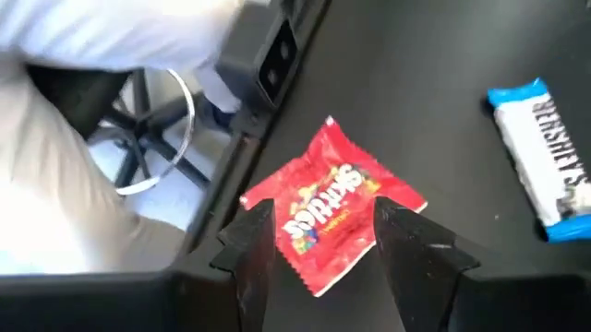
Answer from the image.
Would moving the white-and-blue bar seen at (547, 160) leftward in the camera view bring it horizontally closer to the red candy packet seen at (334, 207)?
yes
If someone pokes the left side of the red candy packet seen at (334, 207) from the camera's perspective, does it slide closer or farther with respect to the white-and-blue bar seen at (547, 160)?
closer
